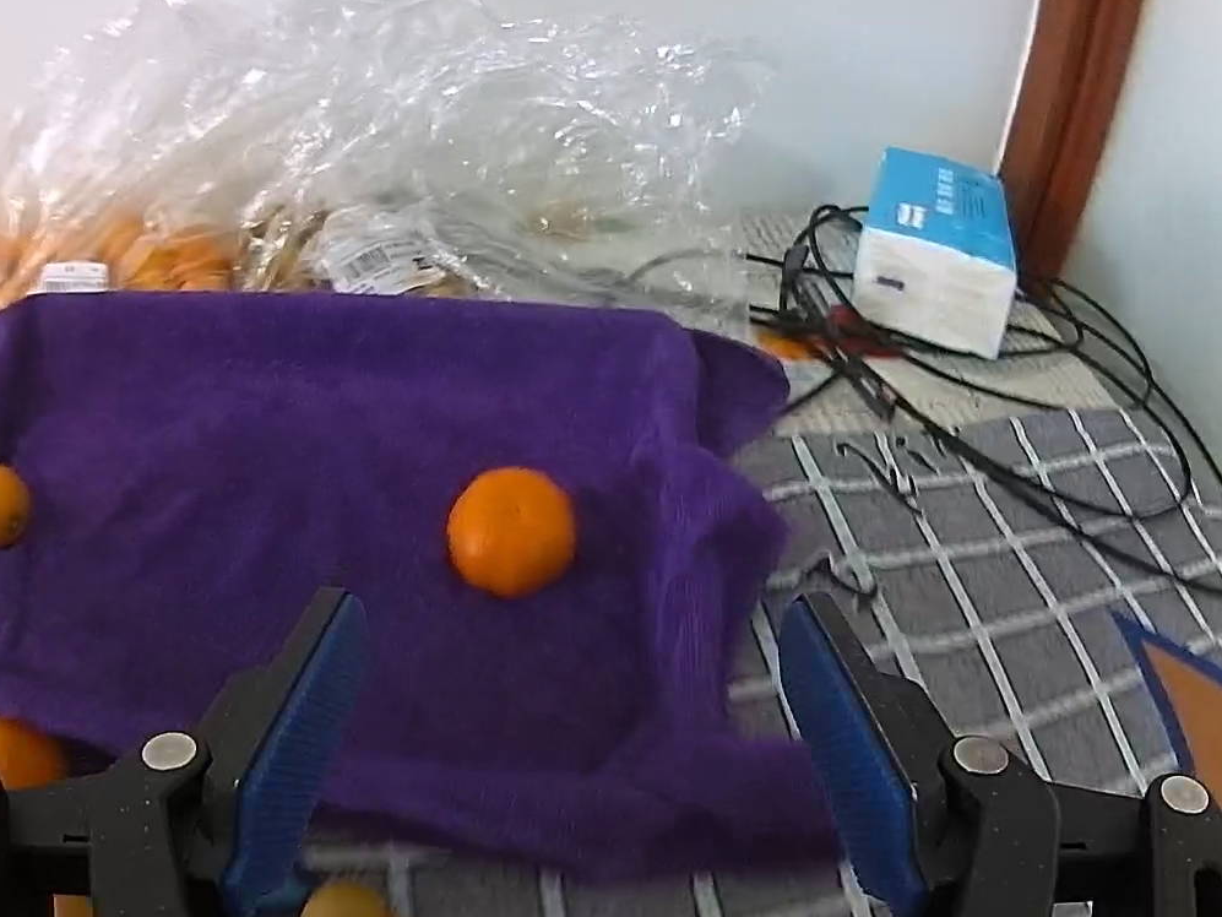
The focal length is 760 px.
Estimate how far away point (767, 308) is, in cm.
38.7
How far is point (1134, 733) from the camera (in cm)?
20.2
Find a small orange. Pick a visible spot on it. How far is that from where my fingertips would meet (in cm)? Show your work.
Where the fingertips would meet: at (578, 616), depth ≈ 12.9 cm
Small orange: at (511, 527), depth ≈ 23.4 cm
Forward = object depth - fingertip depth = 23.4 - 12.9 = 10.5 cm
Right of the fingertips ≈ -2.0 cm
Down from the fingertips ≈ 0.1 cm
Total distance = √(forward² + right² + down²) = √(10.5² + (-2.0)² + 0.1²) = 10.7 cm
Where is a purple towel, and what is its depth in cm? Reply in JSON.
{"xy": [220, 455], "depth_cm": 29.1}
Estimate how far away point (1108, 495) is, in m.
0.298
